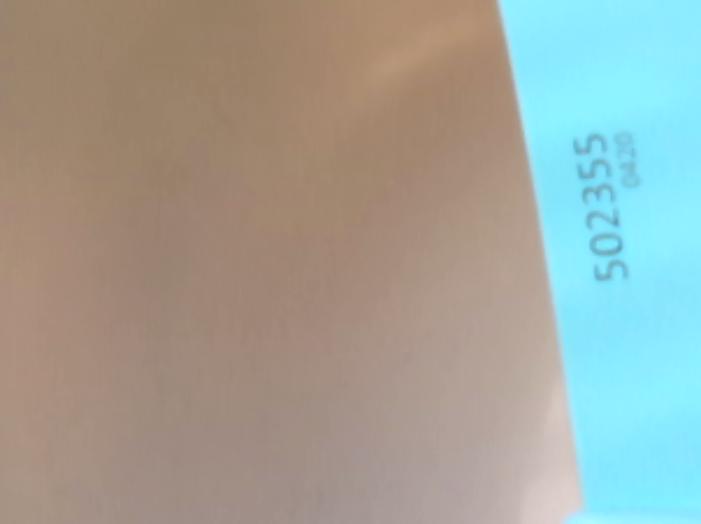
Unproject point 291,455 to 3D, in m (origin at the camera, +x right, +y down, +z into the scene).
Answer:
(-0.010, 0.034, 0.252)

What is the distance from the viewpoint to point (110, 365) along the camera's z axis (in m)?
0.23

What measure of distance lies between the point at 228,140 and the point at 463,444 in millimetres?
73

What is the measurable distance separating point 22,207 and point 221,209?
1.69 inches

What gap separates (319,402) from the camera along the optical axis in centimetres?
25.6

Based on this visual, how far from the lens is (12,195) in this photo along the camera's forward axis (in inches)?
8.05

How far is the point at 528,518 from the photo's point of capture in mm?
265

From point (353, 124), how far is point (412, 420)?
0.06 m

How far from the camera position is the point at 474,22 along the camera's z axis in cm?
25.3

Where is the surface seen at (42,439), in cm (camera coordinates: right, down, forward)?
(-4.6, 2.6, 21.6)

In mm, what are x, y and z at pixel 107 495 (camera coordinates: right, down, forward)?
(-38, 36, 226)

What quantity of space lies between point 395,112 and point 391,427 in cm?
5.8

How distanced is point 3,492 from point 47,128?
0.173 ft

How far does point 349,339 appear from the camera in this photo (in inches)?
10.23

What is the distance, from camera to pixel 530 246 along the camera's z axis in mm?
267

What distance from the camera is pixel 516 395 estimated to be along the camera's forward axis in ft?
0.87

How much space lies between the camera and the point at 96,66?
8.28 inches

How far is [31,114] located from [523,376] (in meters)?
0.11
